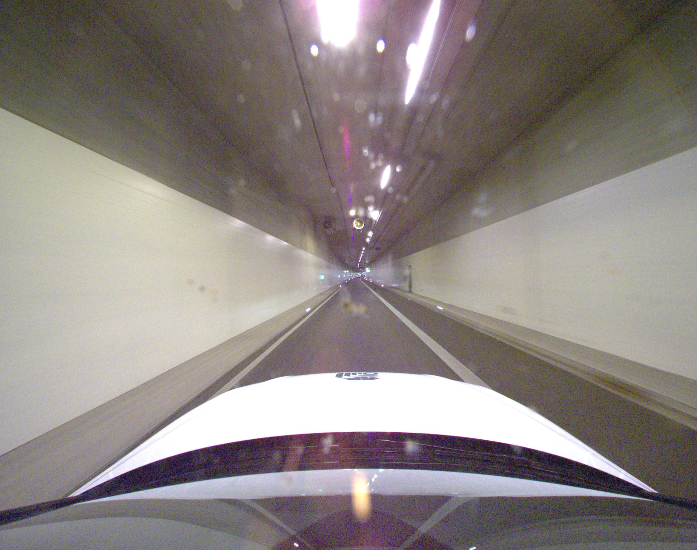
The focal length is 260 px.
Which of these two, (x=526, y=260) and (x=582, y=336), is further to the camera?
(x=526, y=260)

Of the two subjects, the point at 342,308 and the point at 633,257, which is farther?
the point at 342,308

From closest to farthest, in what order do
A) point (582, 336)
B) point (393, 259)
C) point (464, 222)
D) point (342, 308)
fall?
point (582, 336) → point (464, 222) → point (342, 308) → point (393, 259)

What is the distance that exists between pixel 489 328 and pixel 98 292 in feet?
26.2

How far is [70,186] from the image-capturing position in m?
2.86

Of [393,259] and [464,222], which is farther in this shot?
[393,259]

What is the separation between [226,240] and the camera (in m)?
6.27

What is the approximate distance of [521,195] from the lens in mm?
6850

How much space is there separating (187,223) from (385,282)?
3515 cm

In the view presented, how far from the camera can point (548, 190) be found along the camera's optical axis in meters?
5.93

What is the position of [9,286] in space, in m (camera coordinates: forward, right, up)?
(2.33, -3.07, -0.11)

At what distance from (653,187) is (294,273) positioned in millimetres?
11871

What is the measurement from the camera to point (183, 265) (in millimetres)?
4694

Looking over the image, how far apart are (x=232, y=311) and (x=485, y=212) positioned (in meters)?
8.35

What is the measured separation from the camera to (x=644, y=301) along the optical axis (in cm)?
404

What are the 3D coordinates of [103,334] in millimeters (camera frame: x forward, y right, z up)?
(3146, -3015, -728)

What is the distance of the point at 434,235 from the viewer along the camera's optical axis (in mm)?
14464

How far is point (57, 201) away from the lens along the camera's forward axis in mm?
2731

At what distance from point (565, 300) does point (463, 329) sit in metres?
2.37

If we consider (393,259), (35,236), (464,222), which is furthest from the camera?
(393,259)

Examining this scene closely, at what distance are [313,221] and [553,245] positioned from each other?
16.1m

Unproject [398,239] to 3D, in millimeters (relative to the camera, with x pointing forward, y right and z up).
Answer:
(26388, 4598, 3359)

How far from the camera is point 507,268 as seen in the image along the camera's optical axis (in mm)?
7649
